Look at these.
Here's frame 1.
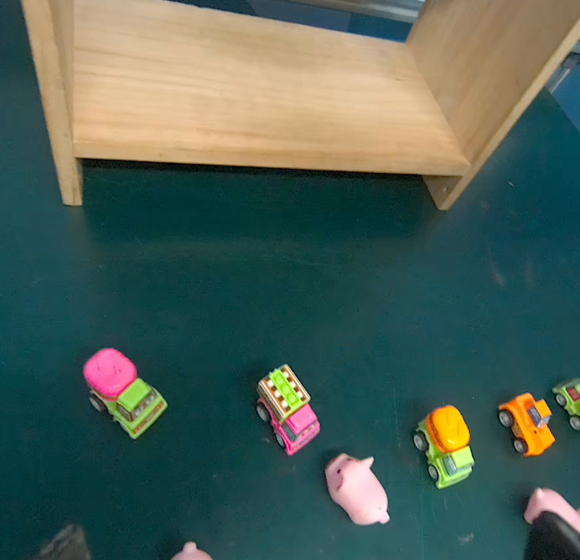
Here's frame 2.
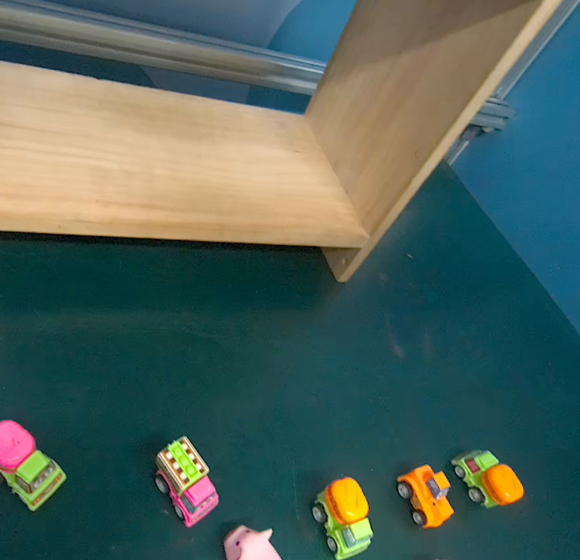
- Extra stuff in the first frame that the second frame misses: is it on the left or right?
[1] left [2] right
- [1]
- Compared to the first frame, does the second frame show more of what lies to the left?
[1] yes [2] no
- [2]
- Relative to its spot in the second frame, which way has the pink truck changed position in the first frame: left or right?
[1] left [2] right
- [2]
